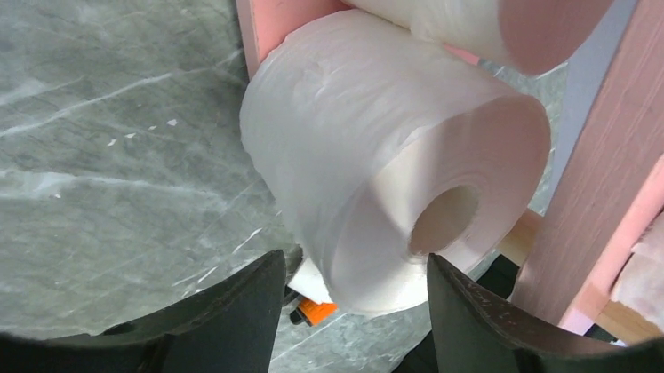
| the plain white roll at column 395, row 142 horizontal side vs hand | right |
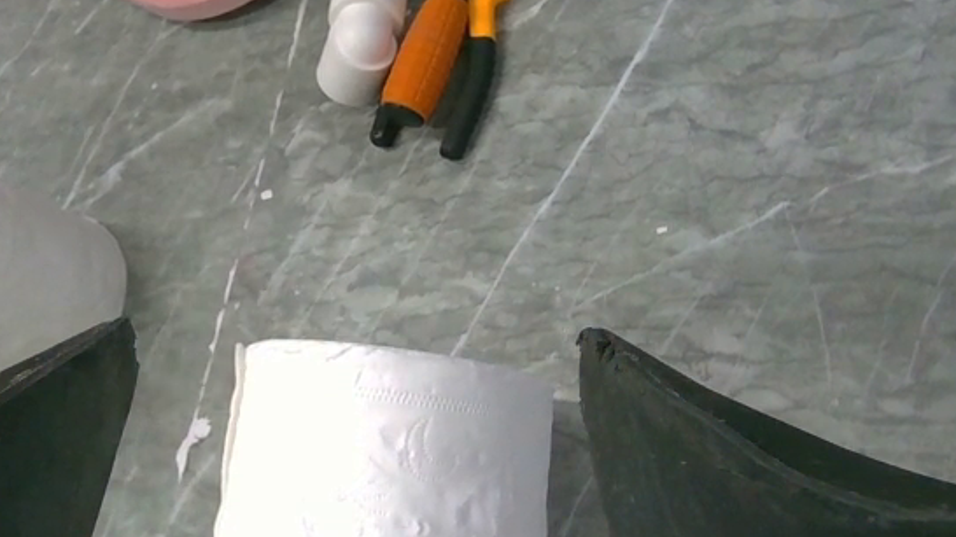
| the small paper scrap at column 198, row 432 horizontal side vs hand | left |
